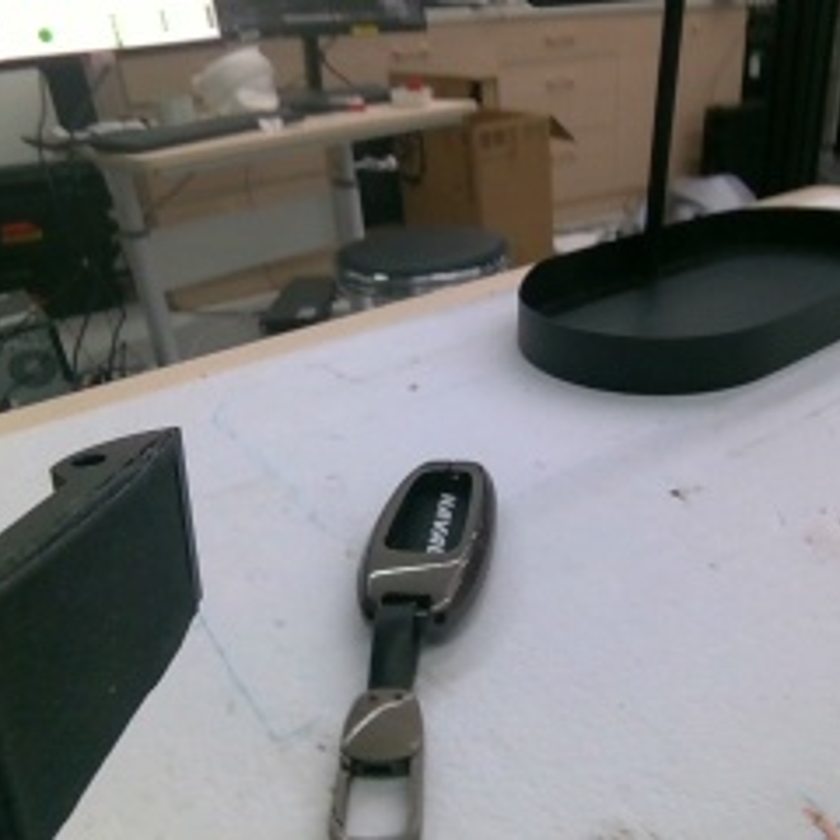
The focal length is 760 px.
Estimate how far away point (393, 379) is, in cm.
40.6
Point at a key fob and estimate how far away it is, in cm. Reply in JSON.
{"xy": [435, 519], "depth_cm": 26.2}
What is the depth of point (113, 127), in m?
1.533
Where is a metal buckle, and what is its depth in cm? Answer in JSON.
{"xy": [379, 729], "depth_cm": 19.4}
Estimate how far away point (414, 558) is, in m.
0.238
